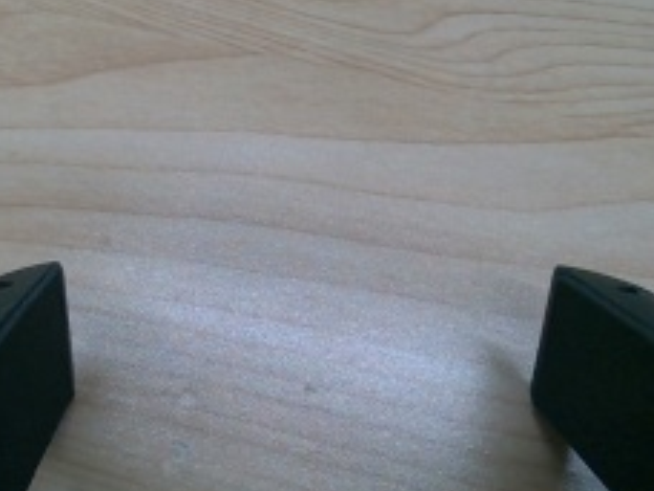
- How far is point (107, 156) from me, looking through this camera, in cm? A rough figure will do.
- It's 12 centimetres away.
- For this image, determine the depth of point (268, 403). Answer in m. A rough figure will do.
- The camera is 0.10 metres from point (268, 403).
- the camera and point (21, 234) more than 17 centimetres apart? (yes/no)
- No
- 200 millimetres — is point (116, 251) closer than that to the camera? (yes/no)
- Yes
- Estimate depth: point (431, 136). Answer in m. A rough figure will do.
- Looks like 0.13 metres.
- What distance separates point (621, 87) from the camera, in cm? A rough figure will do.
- 14 centimetres or so.
